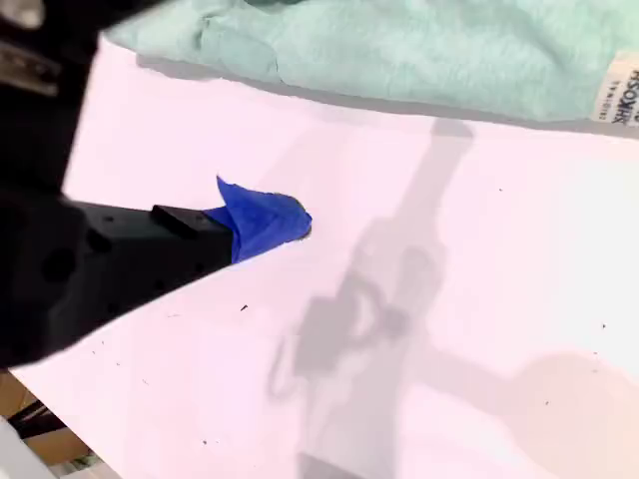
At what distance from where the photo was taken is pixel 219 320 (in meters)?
0.22

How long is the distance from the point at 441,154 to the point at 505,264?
49mm

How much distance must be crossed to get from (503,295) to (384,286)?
46mm

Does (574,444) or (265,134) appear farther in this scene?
(265,134)

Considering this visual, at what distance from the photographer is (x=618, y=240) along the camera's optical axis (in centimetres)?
11.9

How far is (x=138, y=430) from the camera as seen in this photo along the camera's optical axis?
0.25 metres

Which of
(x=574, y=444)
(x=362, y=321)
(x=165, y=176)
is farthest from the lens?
(x=165, y=176)

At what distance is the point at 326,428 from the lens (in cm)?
17.6

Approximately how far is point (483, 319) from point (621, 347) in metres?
0.04

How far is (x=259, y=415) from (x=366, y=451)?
0.06 m

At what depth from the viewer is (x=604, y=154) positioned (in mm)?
122

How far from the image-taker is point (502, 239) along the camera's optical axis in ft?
0.45

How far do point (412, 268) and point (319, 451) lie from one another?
94 millimetres

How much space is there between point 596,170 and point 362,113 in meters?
0.09

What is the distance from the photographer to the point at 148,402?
24.7 cm

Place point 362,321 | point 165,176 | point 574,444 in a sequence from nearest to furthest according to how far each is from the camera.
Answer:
point 574,444 → point 362,321 → point 165,176

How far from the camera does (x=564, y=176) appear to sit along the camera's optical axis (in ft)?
0.42

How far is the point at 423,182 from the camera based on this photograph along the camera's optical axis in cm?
15.6

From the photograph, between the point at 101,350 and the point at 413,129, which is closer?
the point at 413,129

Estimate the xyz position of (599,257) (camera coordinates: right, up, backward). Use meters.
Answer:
(0.086, -0.004, -0.122)

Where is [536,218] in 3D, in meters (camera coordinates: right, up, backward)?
(0.072, 0.009, -0.132)

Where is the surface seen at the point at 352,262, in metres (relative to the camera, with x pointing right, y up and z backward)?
(0.013, -0.008, -0.173)

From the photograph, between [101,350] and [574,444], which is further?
[101,350]
